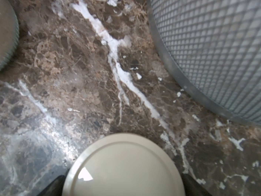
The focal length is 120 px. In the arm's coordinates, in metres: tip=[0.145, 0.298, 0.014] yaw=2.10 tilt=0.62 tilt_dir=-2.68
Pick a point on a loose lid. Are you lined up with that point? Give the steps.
Loose lid: at (123, 169)
Spot straight below the gripper: (124, 181)
Offset right in the image ≈ -0.001 m
Offset up in the image ≈ 0.011 m
Image right, in the arm's axes = (cos(yaw), sin(yaw)) = (cos(2.10), sin(2.10)) = (-0.505, 0.863)
Image up, in the arm's axes = (-sin(yaw), cos(yaw)) = (-0.863, -0.505)
Move = offset right · image right + offset up · image up = -0.001 · (-0.505, 0.863) + 0.011 · (-0.863, -0.505) = (-0.009, -0.006) m
New position = tip + move = (0.145, 0.298) + (-0.009, -0.006) = (0.136, 0.292) m
Length of the move = √((-0.009)² + (-0.006)²) = 0.011 m
Lined up (within 0.02 m)? 0.011 < 0.02, so yes
